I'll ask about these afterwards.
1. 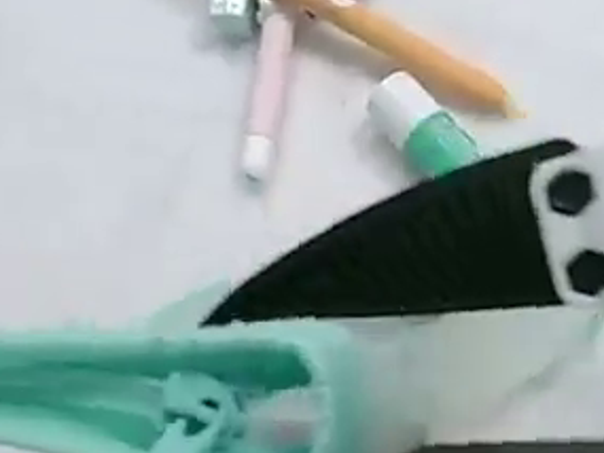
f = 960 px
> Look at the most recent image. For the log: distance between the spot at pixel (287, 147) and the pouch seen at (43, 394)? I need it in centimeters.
20.9 cm
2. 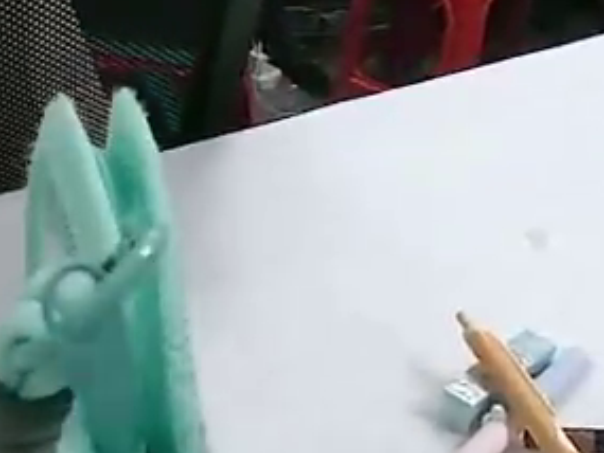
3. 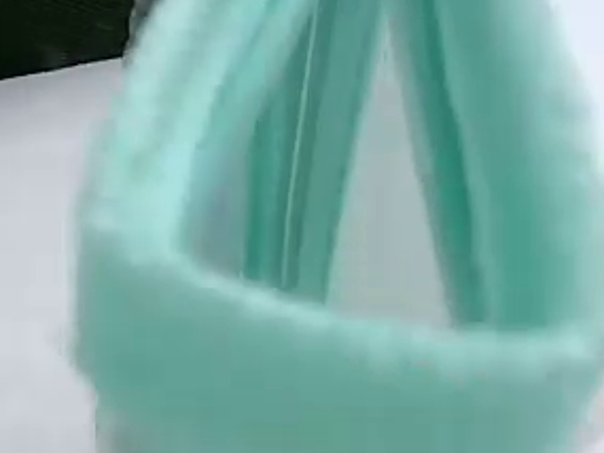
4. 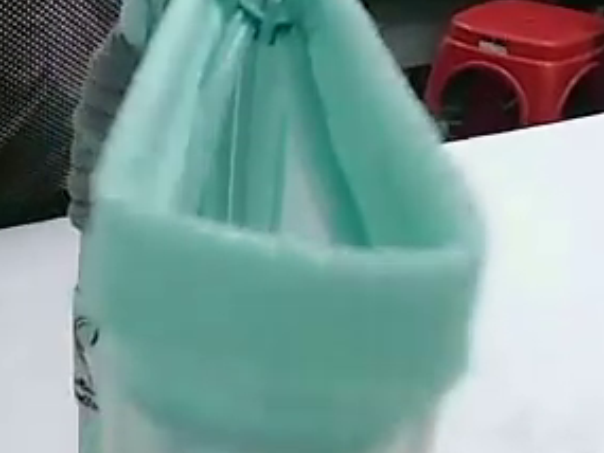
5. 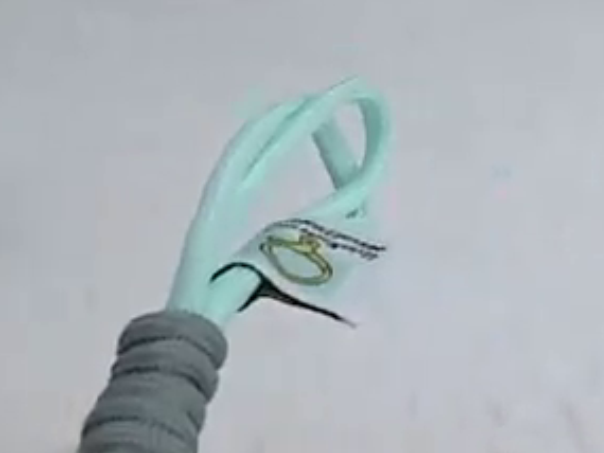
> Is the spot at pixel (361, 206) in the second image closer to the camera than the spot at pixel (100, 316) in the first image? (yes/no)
no
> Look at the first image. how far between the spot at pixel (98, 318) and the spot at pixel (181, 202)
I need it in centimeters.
5.1 cm
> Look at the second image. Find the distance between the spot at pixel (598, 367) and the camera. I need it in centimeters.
37.3 cm
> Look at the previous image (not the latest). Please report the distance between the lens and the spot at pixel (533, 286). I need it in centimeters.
38.9 cm
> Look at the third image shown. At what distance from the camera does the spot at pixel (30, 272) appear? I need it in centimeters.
28.1 cm
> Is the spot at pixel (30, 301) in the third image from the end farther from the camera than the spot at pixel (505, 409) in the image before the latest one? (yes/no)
no
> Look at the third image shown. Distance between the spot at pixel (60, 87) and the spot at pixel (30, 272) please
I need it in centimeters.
8.2 cm
